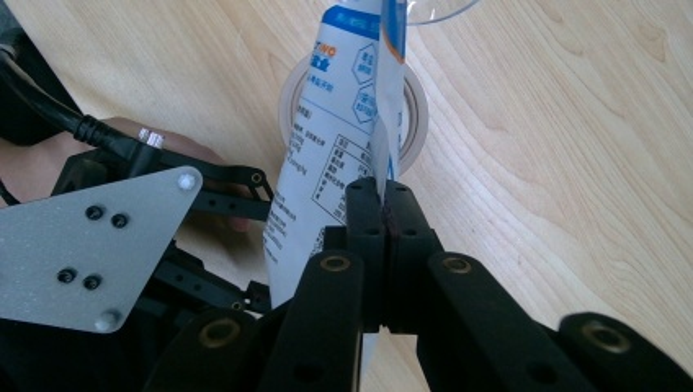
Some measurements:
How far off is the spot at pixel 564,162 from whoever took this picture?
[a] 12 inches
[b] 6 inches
[a] 12 inches

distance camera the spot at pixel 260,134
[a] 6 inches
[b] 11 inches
[b] 11 inches

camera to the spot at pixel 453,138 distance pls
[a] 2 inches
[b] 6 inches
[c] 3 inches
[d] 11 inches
[d] 11 inches

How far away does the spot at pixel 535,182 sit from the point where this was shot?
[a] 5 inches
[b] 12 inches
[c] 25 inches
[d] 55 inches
[b] 12 inches

